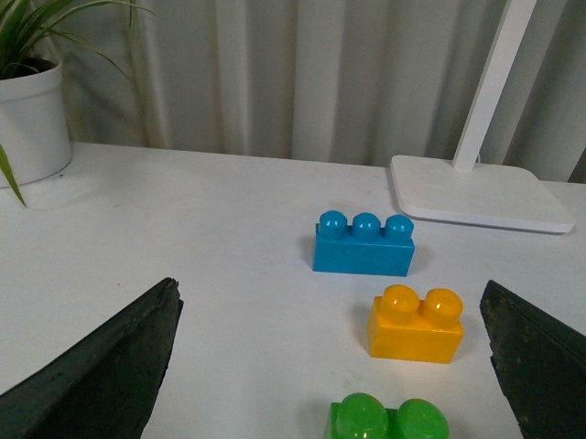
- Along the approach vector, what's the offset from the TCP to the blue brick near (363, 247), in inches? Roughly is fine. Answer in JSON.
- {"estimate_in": 8}
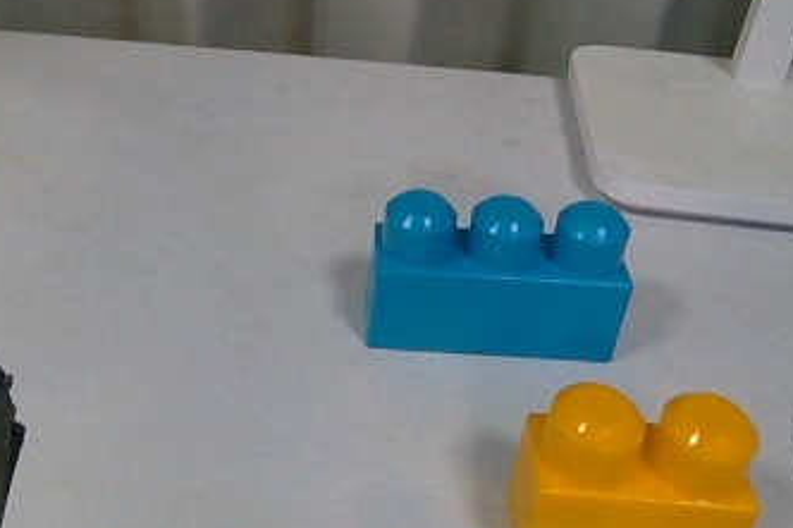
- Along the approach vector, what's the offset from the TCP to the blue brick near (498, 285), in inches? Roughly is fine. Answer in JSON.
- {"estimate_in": 8}
